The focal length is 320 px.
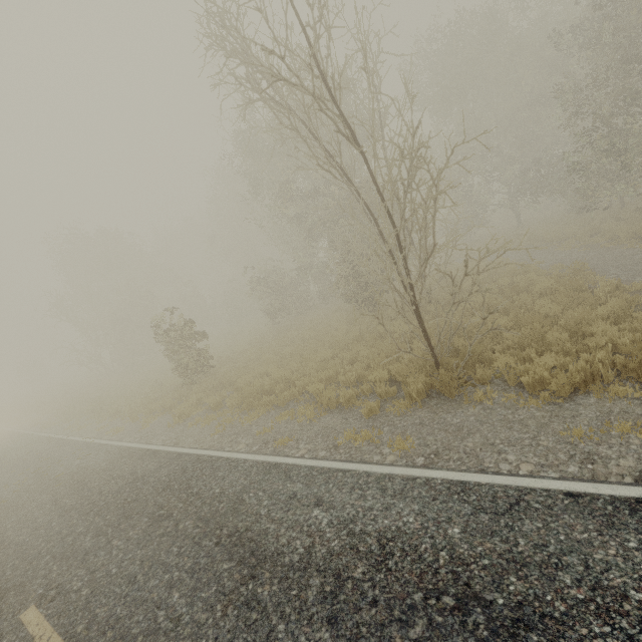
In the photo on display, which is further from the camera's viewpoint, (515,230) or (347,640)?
(515,230)

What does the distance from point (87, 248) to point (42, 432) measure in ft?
70.1

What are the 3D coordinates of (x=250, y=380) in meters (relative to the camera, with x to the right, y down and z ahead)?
(-2.55, 2.15, 11.59)

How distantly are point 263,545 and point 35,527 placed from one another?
633 cm

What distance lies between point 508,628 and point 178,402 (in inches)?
532

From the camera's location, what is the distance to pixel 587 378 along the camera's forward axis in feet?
18.1

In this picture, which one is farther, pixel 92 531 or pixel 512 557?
pixel 92 531

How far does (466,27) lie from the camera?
70.4 feet

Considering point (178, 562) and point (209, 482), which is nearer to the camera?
point (178, 562)

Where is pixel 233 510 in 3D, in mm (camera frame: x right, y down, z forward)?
(-1458, 3141, 5332)

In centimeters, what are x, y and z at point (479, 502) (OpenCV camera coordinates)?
(194, 220, 391)

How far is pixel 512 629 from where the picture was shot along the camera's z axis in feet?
8.61

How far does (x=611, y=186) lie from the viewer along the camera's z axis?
1556 cm

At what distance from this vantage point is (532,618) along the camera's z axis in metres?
2.65

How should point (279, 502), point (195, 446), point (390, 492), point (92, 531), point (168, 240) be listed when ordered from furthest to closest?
point (168, 240) → point (195, 446) → point (92, 531) → point (279, 502) → point (390, 492)

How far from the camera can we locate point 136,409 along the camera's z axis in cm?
1432

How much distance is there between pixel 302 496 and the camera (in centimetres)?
509

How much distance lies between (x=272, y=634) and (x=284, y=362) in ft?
32.5

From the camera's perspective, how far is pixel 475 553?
3320 mm

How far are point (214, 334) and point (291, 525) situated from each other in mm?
29943

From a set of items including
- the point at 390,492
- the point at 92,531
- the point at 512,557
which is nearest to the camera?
the point at 512,557

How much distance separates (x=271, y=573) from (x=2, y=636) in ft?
13.2

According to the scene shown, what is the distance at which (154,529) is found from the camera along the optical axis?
18.2ft
